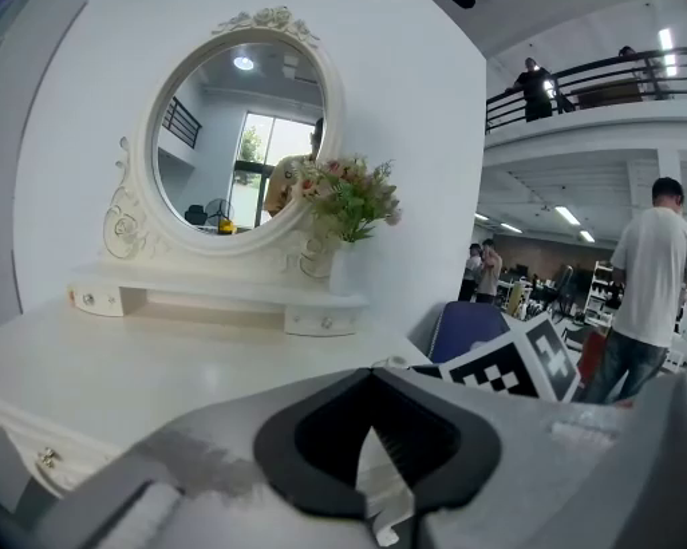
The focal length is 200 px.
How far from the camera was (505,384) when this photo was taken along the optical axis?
0.315 ft

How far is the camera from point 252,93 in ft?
7.73

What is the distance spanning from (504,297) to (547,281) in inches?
44.88

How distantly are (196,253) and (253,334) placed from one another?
0.24m

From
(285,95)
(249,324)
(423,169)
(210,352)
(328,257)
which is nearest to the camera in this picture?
(210,352)

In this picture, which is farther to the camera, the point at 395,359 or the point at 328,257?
the point at 328,257

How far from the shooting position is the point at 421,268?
26.34 inches

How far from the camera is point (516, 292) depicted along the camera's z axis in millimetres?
3430

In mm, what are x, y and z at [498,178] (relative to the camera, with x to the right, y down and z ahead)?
(2436, -1514, 2448)

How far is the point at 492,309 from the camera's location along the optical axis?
688 mm

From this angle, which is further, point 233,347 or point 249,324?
point 249,324

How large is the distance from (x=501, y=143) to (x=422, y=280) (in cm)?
268.3

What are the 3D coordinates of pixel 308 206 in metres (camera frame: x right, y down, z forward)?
(-0.085, -0.162, 0.468)

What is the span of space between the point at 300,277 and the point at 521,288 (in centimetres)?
477.7

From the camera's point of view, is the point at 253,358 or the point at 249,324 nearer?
the point at 253,358

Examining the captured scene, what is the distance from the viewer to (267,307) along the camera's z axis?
0.48 meters

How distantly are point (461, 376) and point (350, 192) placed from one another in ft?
1.15

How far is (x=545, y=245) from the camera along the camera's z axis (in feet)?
11.06

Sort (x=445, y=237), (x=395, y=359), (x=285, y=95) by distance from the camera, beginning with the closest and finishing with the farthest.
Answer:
(x=395, y=359) → (x=445, y=237) → (x=285, y=95)

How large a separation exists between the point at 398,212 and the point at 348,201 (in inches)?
6.50

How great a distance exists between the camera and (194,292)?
1.193 ft

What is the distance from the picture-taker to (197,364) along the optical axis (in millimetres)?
288

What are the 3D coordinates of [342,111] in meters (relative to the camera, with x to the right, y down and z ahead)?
(-0.012, -0.427, 0.440)
